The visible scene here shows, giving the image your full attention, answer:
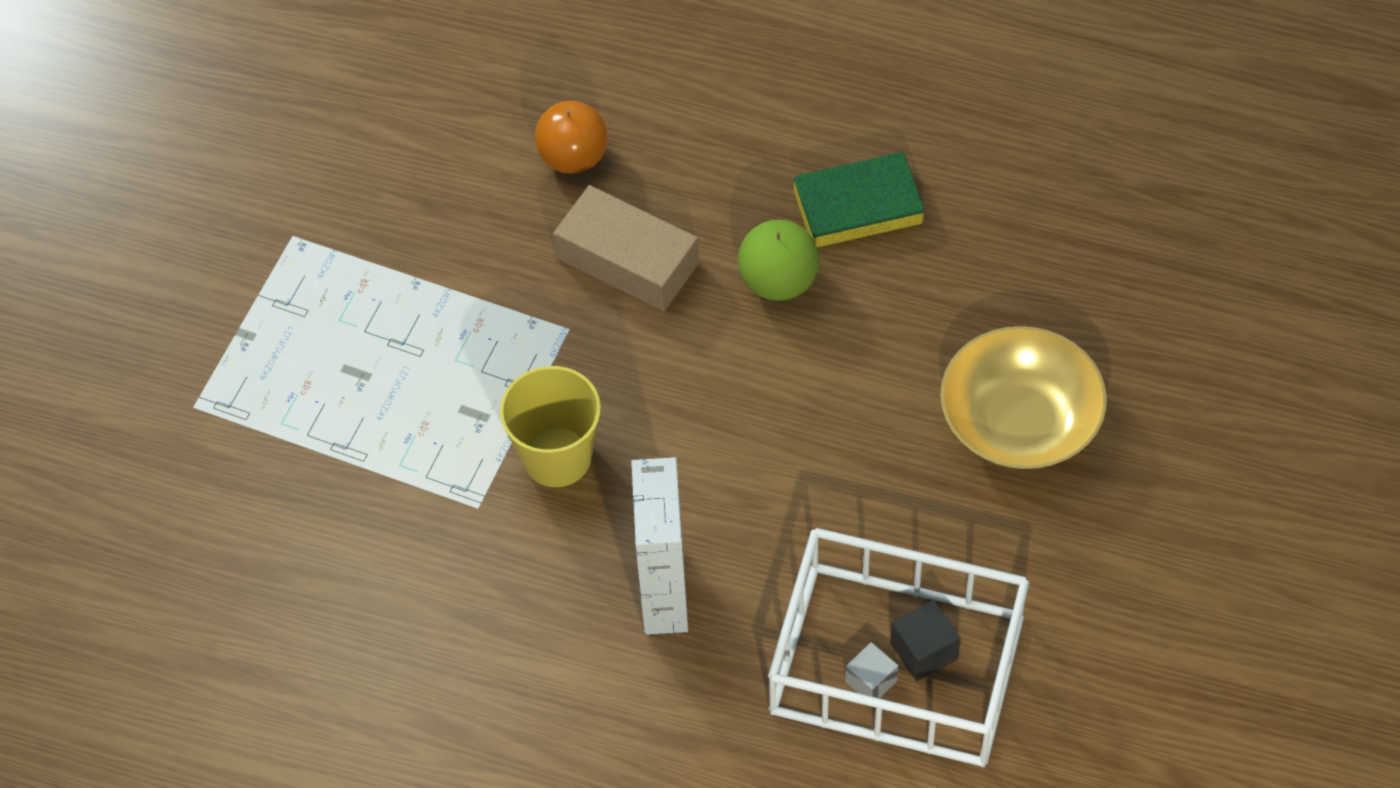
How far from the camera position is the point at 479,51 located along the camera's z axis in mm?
2856

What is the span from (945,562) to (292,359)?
2.188 feet

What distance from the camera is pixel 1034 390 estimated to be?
262.6 cm

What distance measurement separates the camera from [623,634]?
2512 millimetres

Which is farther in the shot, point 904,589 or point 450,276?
point 450,276

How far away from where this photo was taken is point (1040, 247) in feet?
8.903

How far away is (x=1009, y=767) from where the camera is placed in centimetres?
243.5

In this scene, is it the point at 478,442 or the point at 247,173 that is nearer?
the point at 478,442

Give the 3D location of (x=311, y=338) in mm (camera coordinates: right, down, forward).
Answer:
(-372, -53, 2683)

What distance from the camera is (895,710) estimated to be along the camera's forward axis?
2385 mm

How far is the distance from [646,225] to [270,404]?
0.396m

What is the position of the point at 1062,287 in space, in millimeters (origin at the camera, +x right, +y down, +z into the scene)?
(348, -102, 2689)

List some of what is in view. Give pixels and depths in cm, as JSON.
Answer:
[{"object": "block", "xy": [871, 672], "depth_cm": 245.0}]

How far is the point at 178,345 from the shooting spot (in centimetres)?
268.3

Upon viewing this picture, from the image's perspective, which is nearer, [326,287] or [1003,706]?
[1003,706]

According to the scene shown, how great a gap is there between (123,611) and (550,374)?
442mm

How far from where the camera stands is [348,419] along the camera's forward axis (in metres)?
2.635

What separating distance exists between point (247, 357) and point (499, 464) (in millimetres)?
274
